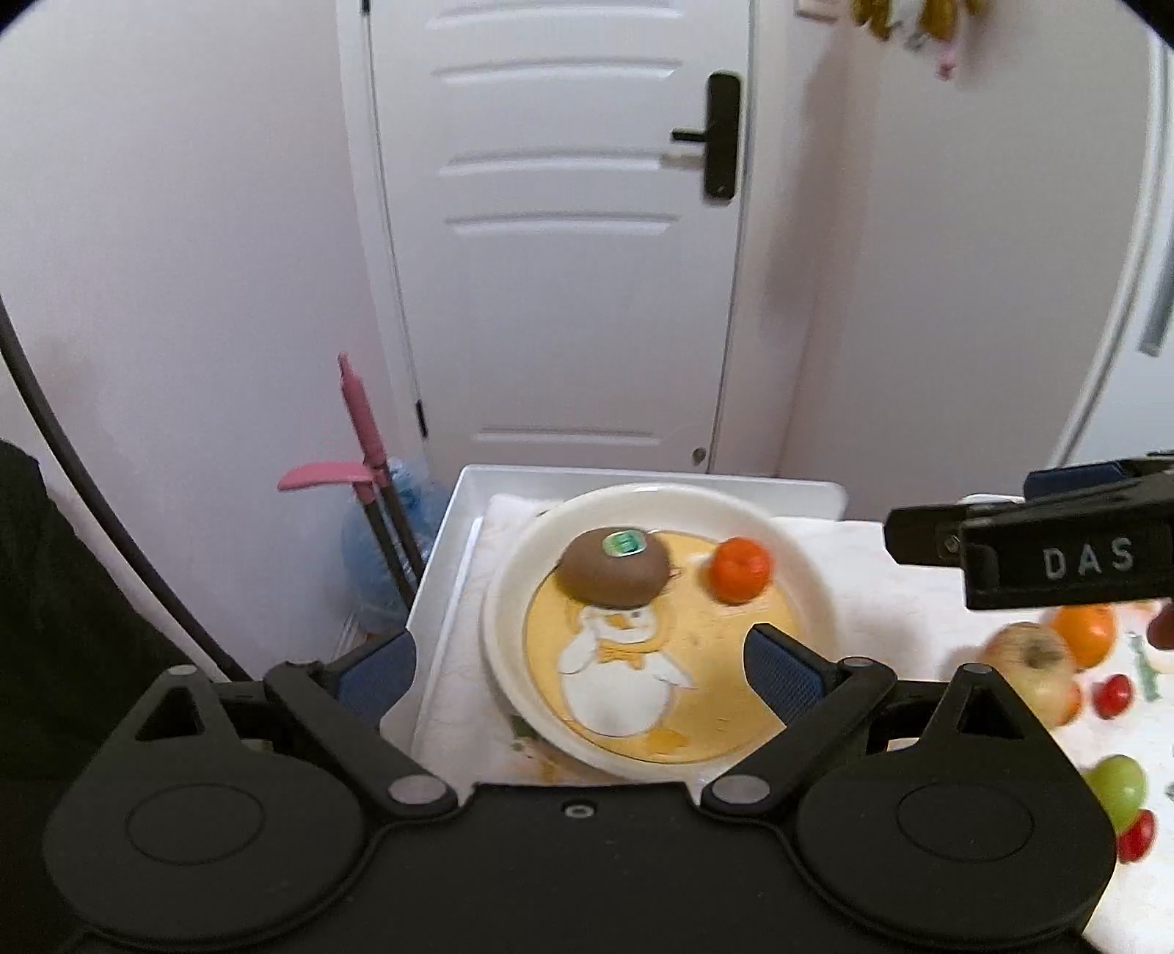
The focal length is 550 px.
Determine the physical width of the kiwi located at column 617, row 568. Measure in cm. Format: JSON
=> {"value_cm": 6.3}
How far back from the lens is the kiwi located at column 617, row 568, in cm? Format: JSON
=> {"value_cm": 29.6}
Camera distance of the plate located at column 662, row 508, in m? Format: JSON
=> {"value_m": 0.354}
